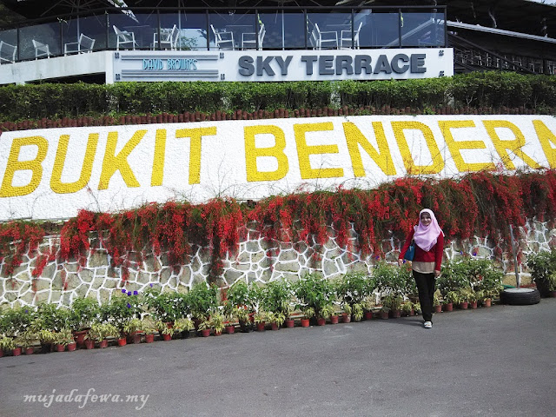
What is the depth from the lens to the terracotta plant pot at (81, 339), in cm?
779.3
